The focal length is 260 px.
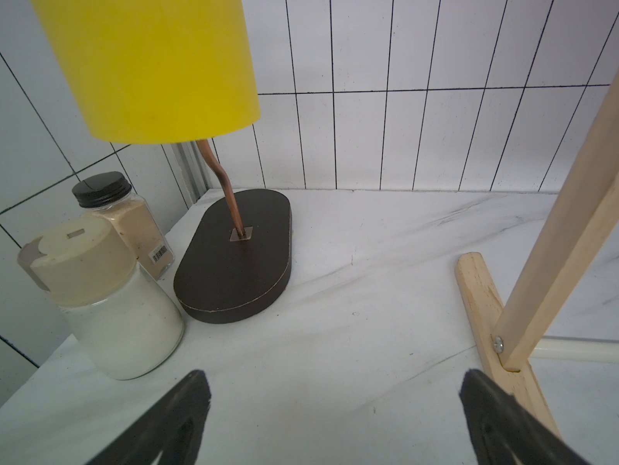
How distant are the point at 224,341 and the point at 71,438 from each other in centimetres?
10.1

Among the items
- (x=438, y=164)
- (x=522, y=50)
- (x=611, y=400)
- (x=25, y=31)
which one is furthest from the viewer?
(x=438, y=164)

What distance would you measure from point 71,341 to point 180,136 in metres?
0.22

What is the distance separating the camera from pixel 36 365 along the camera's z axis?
0.823 feet

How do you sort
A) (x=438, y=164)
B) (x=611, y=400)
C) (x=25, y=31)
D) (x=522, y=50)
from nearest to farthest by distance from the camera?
(x=611, y=400) → (x=25, y=31) → (x=522, y=50) → (x=438, y=164)

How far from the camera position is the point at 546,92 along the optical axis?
1.076 ft

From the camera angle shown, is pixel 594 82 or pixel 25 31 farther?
pixel 594 82

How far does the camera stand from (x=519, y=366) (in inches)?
6.71

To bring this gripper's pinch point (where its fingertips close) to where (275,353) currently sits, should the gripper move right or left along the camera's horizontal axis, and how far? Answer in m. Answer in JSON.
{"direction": "left", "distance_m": 0.033}

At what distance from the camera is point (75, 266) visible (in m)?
0.16

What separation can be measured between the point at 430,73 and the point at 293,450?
41.4cm

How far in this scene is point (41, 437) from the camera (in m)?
0.18

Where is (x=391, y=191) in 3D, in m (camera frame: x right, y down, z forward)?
(0.122, -0.057, 0.376)

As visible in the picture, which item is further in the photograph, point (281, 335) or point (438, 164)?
point (438, 164)

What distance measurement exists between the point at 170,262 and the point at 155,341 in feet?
0.34

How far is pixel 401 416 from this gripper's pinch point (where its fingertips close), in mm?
109

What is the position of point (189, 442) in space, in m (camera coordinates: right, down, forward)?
(-0.040, 0.066, 0.090)

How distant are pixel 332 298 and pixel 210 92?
0.18 m

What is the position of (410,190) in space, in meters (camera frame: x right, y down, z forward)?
(0.150, -0.058, 0.374)

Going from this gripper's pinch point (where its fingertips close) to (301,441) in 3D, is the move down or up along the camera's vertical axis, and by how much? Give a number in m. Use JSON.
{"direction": "down", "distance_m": 0.072}

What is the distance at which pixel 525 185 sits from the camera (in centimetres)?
39.2

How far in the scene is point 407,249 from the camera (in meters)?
0.29

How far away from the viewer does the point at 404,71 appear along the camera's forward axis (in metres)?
0.35

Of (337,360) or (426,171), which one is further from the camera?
(426,171)

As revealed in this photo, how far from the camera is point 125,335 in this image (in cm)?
19.4

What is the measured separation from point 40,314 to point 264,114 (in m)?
0.34

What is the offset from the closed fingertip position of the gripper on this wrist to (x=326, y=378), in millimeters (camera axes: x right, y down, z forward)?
(6, 49, 95)
